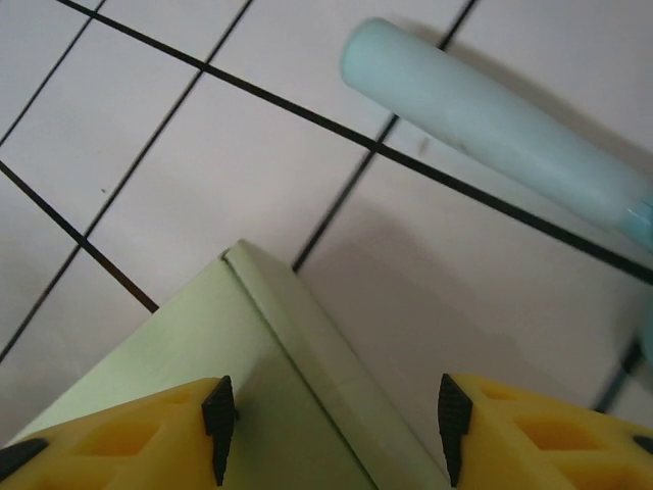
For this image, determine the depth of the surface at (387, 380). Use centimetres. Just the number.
12.6

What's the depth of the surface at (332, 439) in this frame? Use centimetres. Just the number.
9.2

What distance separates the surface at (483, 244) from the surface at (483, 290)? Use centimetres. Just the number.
1.5

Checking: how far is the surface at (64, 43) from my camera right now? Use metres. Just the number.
0.233

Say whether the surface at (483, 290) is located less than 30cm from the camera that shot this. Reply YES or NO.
YES

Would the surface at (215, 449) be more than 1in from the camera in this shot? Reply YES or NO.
YES

